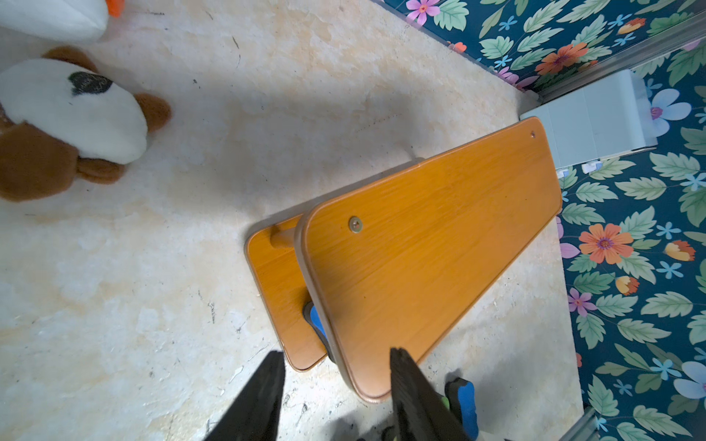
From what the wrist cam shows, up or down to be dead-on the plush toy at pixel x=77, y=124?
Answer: Up
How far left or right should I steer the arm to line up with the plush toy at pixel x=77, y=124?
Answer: 7 inches to the left
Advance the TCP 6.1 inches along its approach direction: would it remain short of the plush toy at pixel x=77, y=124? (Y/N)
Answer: N
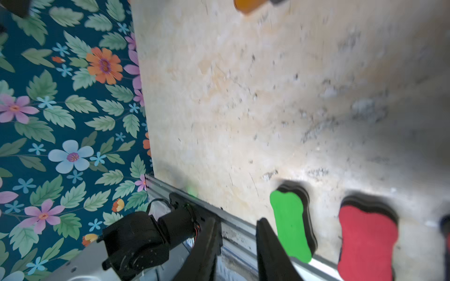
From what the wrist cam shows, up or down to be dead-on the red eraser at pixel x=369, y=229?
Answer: Down
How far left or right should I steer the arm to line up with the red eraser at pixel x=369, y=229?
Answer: 4 inches to the right
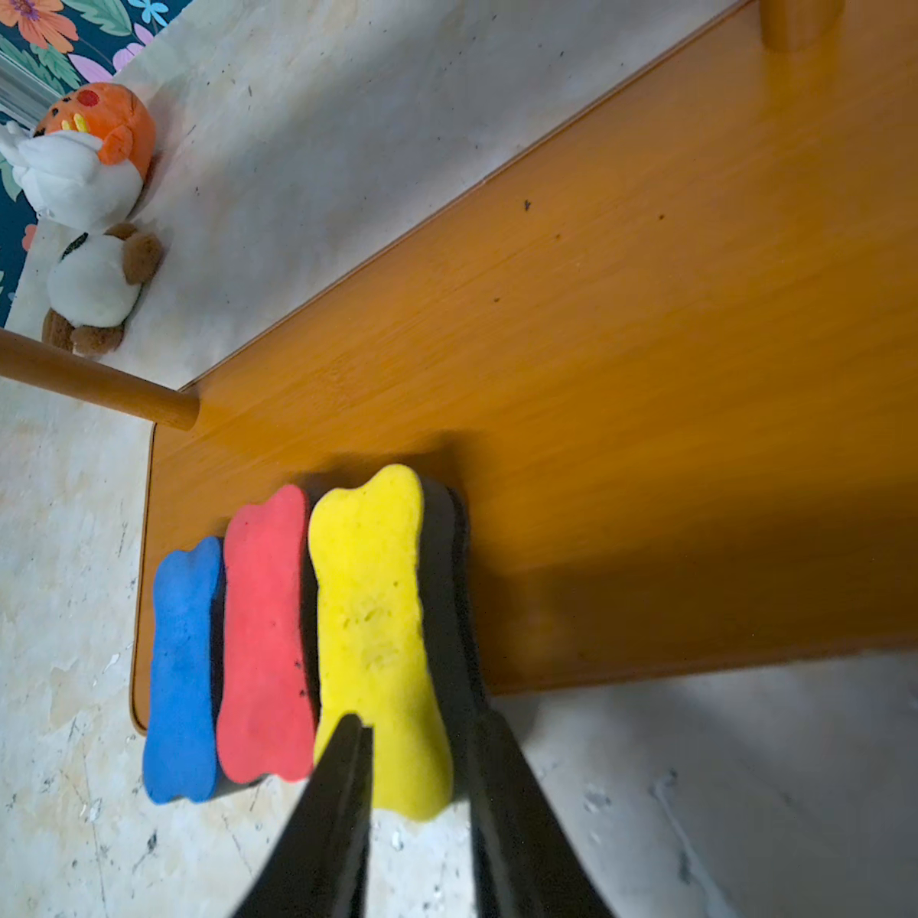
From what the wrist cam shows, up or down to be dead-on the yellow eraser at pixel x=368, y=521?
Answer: Up
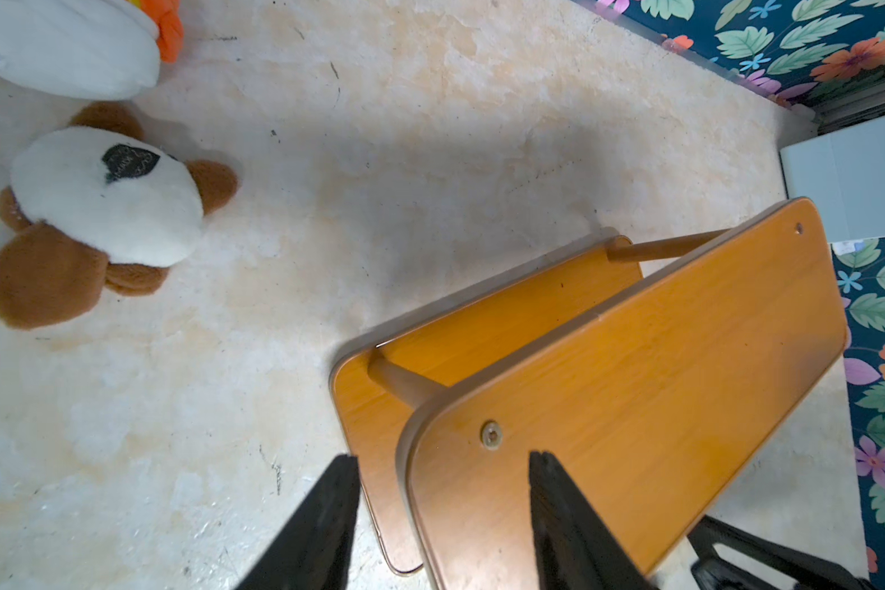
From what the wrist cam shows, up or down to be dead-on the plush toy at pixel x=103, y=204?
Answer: Up
